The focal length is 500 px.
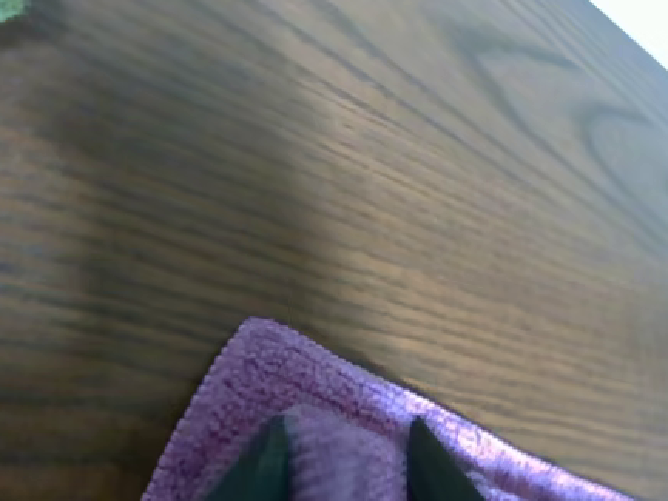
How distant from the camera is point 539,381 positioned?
200 mm

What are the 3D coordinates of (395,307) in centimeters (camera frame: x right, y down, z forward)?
(2.1, 1.9, 16.8)

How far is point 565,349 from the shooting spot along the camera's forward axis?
0.706 ft

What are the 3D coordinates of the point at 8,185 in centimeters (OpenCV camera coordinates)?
(-7.3, -1.5, 11.4)

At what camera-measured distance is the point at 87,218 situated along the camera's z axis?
0.121m

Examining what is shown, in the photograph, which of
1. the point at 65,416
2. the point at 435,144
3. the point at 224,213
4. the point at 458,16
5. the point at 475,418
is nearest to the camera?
the point at 65,416

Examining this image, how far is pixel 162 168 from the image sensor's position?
0.135m

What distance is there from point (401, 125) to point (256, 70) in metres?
0.060

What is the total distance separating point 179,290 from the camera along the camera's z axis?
0.424 ft

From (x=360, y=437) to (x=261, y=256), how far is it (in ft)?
0.192

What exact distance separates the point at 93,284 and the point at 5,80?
52 mm

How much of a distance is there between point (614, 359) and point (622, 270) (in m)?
0.051

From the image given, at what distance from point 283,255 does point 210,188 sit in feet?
0.092

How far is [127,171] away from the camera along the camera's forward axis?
0.129 meters

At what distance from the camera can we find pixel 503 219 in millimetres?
212

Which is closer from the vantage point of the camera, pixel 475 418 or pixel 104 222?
pixel 104 222

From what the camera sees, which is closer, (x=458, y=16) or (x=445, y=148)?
(x=445, y=148)

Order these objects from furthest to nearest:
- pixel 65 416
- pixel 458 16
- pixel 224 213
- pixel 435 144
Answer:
pixel 458 16 > pixel 435 144 > pixel 224 213 > pixel 65 416

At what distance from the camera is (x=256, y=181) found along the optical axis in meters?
0.150

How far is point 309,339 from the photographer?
0.146 metres

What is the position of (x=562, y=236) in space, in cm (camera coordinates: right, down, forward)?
(10.8, -0.6, 23.4)

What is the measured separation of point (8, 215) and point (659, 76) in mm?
405

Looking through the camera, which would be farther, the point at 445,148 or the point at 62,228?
the point at 445,148
